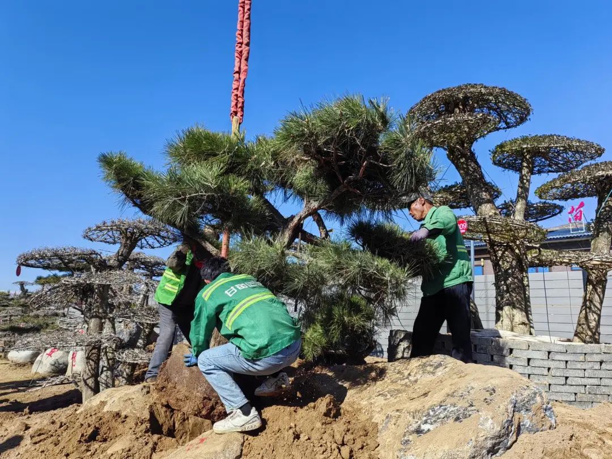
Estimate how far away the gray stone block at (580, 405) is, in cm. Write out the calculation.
Edge pixels: (562, 402), (592, 403)
Physical span ~ 27.3 cm
Span in the image = sqrt((592 - 562)**2 + (403 - 402)**2) = 30 px
Focal length ~ 430 px
Depth = focal length * physical span / span in the image = 430 * 27.3 / 30 = 391.3 cm
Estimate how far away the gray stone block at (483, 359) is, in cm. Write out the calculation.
Edge pixels: (472, 358), (493, 360)
Physical span ~ 20.1 cm
Span in the image = sqrt((493 - 472)**2 + (360 - 358)**2) = 21 px
Depth = focal length * physical span / span in the image = 430 * 20.1 / 21 = 411.6 cm
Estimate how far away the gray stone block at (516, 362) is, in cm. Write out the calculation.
Edge pixels: (505, 361), (530, 362)
Physical span ~ 23.4 cm
Span in the image = sqrt((530 - 505)**2 + (362 - 361)**2) = 25 px
Depth = focal length * physical span / span in the image = 430 * 23.4 / 25 = 402.5 cm
